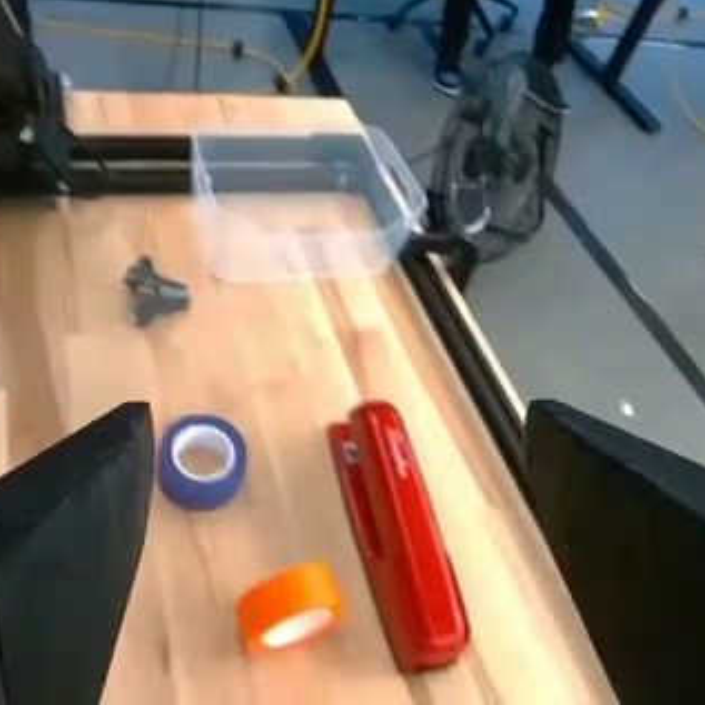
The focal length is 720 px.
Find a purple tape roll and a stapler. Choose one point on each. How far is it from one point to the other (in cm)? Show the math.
Purple tape roll: pixel (205, 457), depth: about 50.5 cm
Stapler: pixel (403, 534), depth: about 44.8 cm
Difference across the image: about 13.5 cm
Depth difference = 50.5 - 44.8 = 5.7 cm
Total distance = sqrt(difference across the image^2 + depth difference^2) = sqrt(13.5^2 + 5.7^2) = 14.7 cm
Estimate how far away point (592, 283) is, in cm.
226.4
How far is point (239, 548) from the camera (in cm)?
47.3
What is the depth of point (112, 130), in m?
0.763
